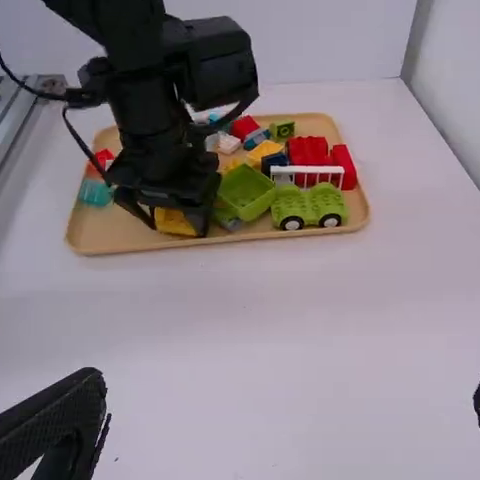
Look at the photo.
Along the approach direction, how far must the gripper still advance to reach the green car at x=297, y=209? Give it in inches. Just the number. 15.2
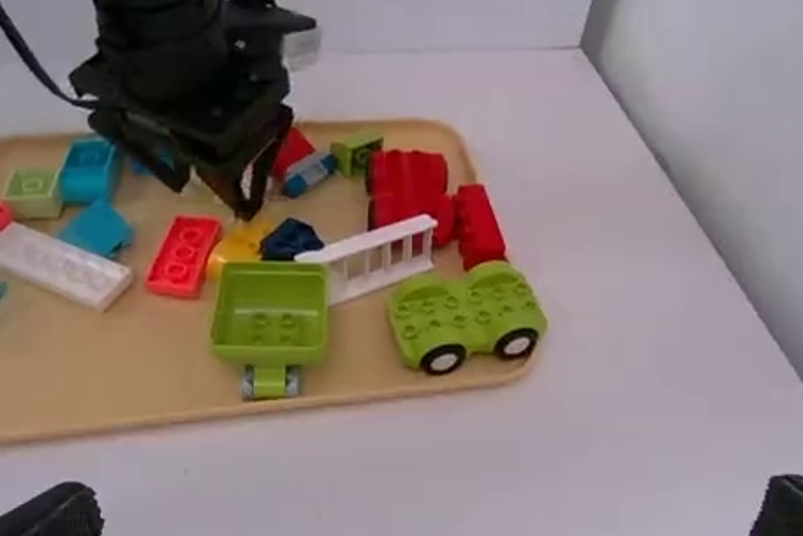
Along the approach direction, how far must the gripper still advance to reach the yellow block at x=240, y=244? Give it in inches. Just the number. 13.8
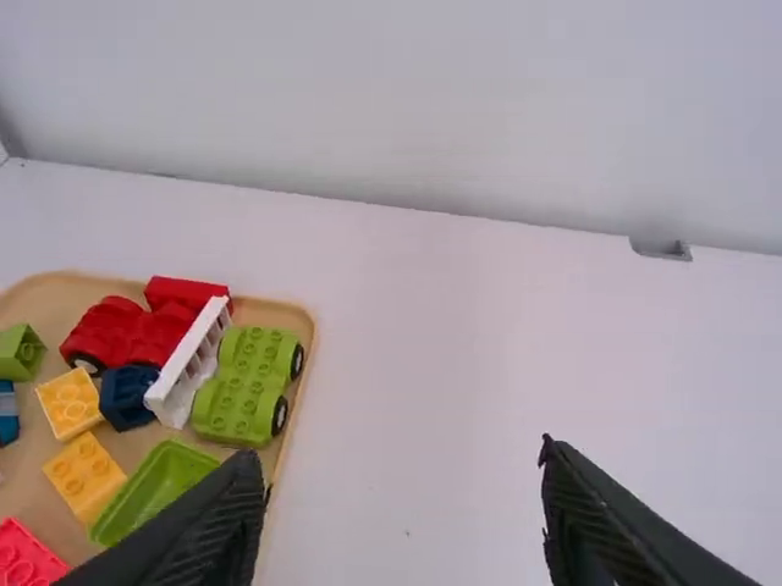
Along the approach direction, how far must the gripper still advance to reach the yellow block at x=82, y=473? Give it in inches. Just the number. 5.8
